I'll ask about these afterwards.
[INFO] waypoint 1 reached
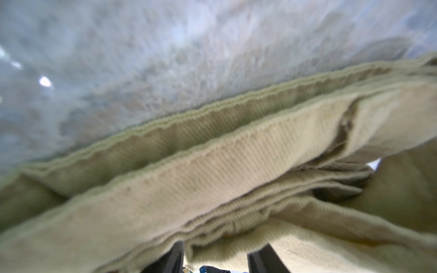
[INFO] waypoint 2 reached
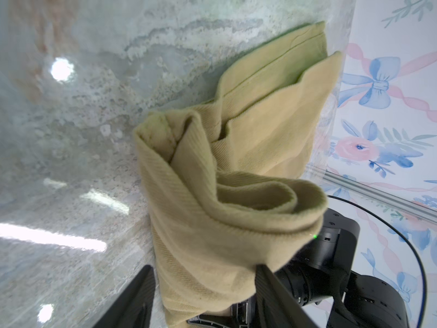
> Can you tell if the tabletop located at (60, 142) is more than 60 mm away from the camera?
Yes.
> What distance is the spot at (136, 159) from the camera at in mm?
Approx. 119 mm.
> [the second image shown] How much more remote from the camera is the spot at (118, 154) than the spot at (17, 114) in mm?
Approx. 38 mm.
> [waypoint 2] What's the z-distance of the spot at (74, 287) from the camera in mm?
Approx. 114 mm.
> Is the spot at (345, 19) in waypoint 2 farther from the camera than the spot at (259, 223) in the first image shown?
Yes.
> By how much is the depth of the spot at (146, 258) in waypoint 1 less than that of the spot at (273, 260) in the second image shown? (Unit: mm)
28 mm.
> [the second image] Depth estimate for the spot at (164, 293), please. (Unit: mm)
Approx. 166 mm.
